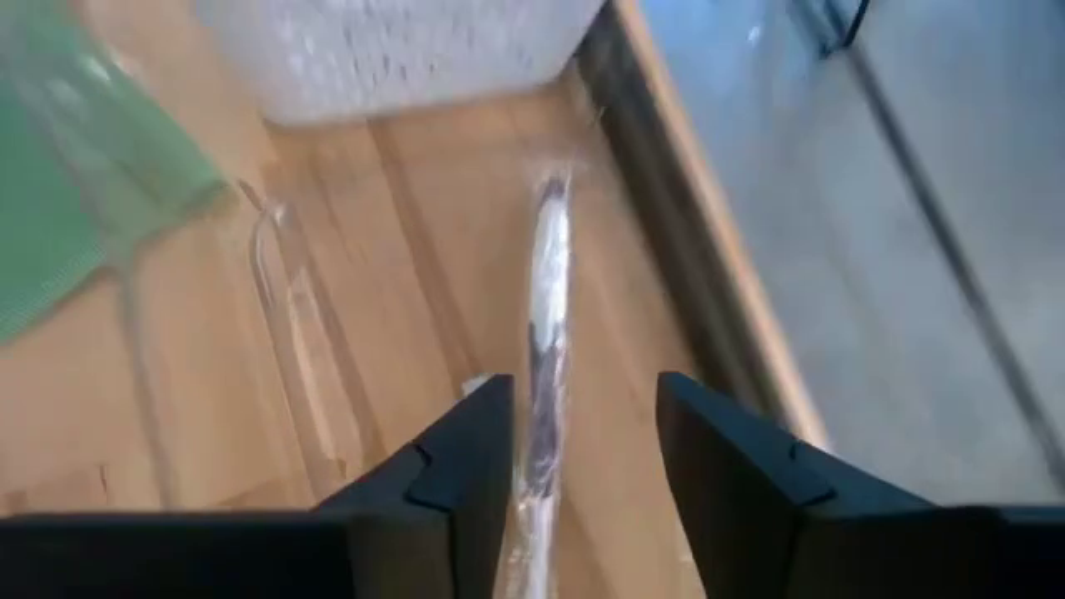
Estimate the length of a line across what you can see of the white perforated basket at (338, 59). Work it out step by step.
Real size ≈ 11.8 cm
Opposite edges: (232, 62), (564, 62)
Size in pixels = 564 - 232 = 332 px
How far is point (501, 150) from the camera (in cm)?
22.0
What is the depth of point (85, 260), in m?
0.17
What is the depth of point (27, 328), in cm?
16.6
